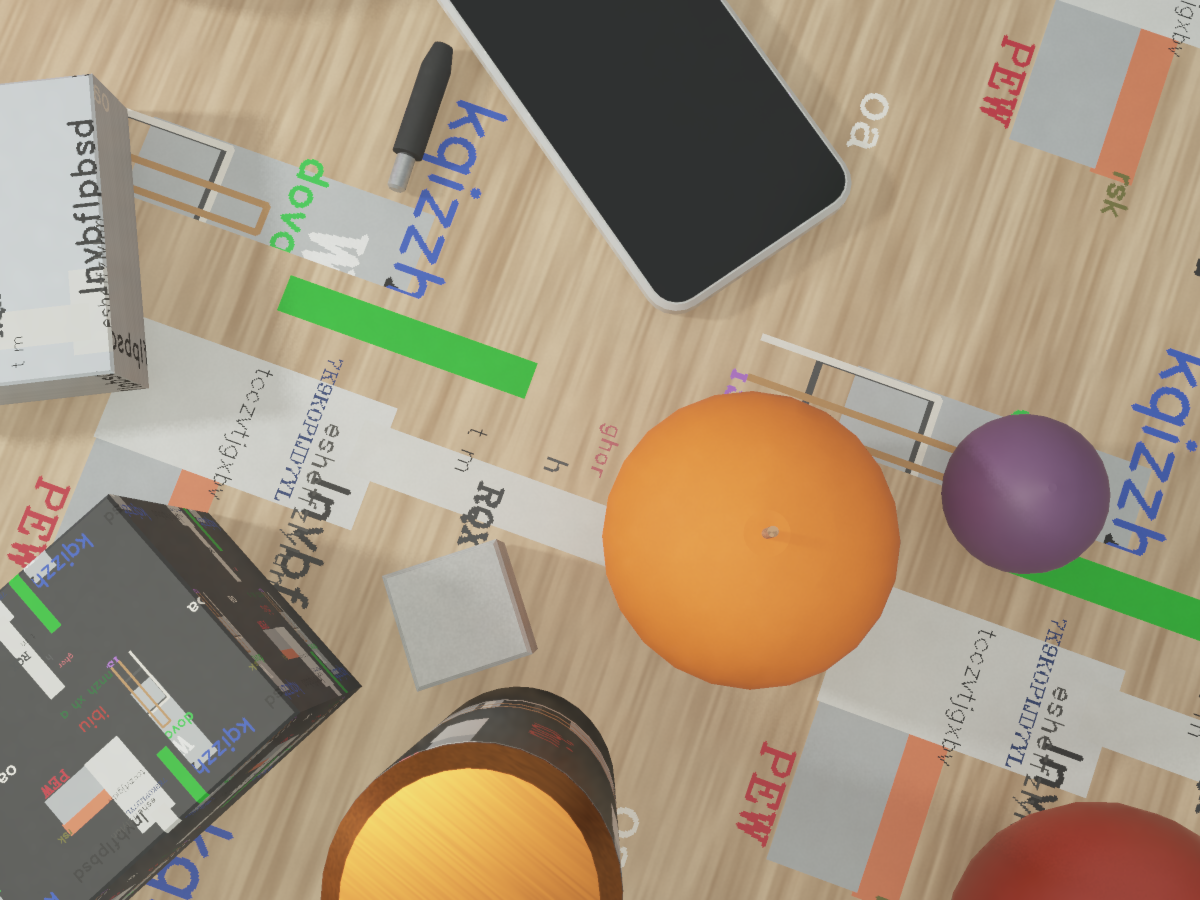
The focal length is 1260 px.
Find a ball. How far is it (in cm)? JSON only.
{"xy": [1025, 494], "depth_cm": 31.7}
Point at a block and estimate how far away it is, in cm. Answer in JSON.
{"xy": [460, 614], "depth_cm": 32.4}
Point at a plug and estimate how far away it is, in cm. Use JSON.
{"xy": [420, 113], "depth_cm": 36.2}
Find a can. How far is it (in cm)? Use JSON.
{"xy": [487, 811], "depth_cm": 21.9}
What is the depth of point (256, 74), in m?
0.372
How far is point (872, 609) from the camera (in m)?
0.302
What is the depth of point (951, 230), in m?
0.367
